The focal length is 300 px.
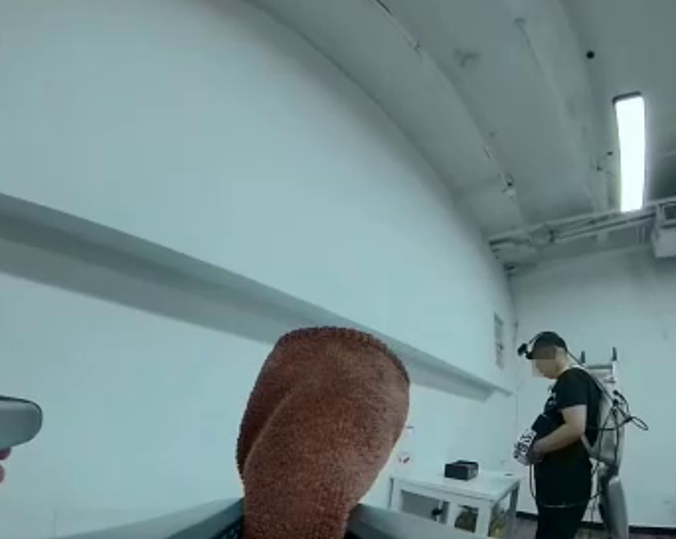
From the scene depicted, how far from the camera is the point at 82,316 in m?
0.639

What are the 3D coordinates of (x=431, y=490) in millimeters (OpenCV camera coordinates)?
(510, 1050, 1192)

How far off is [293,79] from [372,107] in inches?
28.47

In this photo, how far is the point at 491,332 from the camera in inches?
105.09

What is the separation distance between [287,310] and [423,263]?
103.3cm

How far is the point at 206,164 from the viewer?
3.109 ft

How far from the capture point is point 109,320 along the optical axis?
691mm

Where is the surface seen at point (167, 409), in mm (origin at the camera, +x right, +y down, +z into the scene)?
(-504, 395, 717)

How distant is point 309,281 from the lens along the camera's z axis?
3.629ft

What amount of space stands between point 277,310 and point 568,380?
4.587 ft

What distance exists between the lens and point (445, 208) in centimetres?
247.7

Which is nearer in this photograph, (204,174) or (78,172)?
(78,172)

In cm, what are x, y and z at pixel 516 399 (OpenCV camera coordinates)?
(211.2, 136.3, 301.0)

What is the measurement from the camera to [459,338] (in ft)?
6.683

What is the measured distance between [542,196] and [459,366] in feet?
6.639

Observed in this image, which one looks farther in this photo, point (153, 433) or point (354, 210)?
point (354, 210)

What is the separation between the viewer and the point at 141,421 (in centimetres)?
64.9

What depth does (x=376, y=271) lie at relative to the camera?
4.774 ft

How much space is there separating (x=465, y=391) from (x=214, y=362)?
2170 millimetres

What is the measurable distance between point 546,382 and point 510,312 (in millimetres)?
886

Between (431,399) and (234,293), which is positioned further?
(431,399)

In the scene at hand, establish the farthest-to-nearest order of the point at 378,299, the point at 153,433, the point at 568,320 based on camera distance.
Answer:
the point at 568,320 → the point at 378,299 → the point at 153,433

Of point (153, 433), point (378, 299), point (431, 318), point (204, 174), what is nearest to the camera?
point (153, 433)
